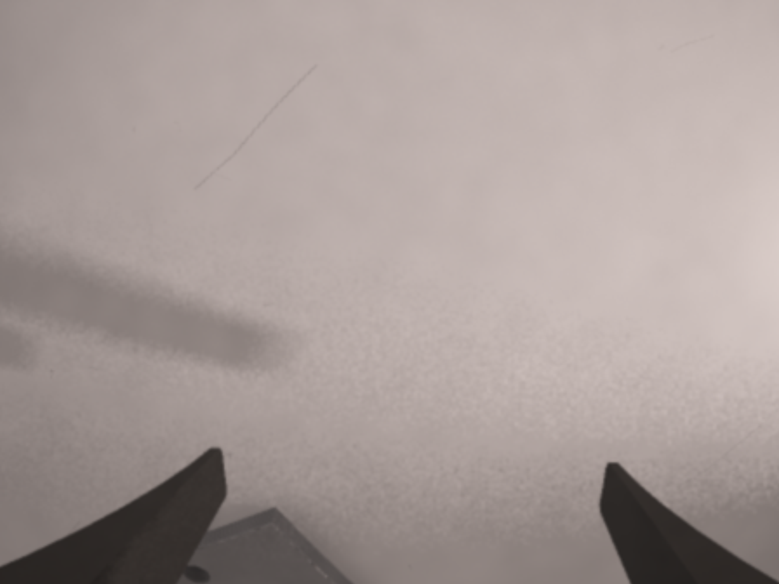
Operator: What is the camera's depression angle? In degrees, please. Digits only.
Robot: 66
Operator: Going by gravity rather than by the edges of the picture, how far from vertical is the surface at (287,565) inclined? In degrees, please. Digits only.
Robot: 90
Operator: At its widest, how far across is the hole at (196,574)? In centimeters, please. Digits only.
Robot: 1.3
